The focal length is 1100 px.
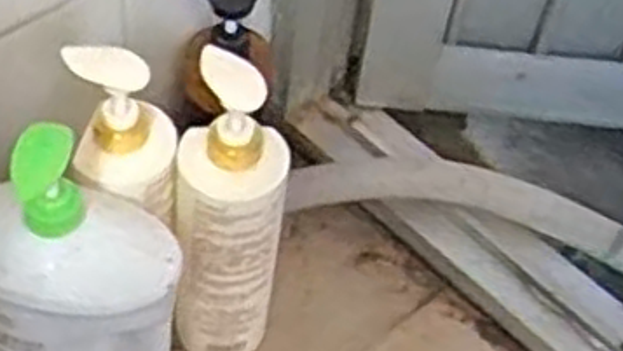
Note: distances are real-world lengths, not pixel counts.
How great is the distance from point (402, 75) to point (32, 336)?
0.462 meters

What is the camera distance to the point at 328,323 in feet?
3.038

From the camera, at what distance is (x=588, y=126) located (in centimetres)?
105.0

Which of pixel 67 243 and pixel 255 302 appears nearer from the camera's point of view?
pixel 67 243

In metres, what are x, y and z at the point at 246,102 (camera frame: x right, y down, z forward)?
(-0.040, -0.046, 0.684)

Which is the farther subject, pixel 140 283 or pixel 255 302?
pixel 255 302

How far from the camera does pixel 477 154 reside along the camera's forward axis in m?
1.060

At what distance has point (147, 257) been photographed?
67.0 centimetres

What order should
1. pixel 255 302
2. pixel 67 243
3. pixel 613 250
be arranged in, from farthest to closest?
1. pixel 613 250
2. pixel 255 302
3. pixel 67 243

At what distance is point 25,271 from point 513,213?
44.8 centimetres

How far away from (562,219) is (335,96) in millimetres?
237

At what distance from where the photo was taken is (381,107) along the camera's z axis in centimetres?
103.2

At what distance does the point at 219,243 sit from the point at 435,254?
9.99 inches

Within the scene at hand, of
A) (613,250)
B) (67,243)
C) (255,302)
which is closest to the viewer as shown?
(67,243)

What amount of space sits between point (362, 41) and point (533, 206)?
206 millimetres

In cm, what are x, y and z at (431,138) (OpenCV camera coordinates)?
(11.5, -3.5, 106.8)

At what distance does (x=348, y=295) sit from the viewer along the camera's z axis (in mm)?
948

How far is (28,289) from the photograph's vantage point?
2.134 feet

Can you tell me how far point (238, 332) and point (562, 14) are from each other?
0.390 m

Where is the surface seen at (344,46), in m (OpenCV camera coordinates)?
(0.029, -0.116, 0.996)

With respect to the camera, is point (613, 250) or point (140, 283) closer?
point (140, 283)

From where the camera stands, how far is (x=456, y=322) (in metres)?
0.927

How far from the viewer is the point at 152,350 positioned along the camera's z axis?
756 mm
